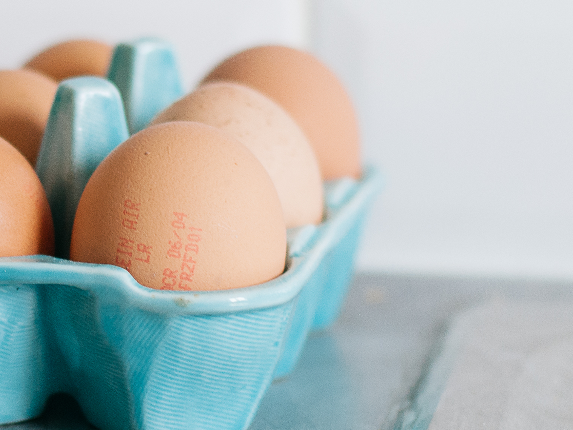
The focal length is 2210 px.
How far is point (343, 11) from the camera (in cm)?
63.5
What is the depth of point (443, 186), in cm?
64.2
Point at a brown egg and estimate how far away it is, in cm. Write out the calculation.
Pixel: (181, 212)
Edge pixels: (79, 198), (285, 226)
Apparent size = √((285 - 79)² + (226 - 198)²) = 208 px
Real size ≈ 4.4 cm
Depth = focal length · real size / apparent size = 2210 · 4.4 / 208 = 46.8 cm
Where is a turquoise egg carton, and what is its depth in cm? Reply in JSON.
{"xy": [97, 309], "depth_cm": 47.3}
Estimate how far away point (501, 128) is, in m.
0.634
